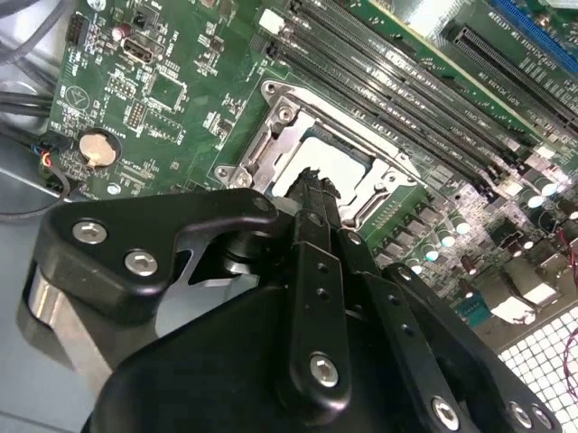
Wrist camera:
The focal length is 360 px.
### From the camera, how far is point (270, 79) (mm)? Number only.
178

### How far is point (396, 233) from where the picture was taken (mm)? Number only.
224

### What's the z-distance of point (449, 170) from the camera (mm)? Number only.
197

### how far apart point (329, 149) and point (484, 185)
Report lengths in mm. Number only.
88

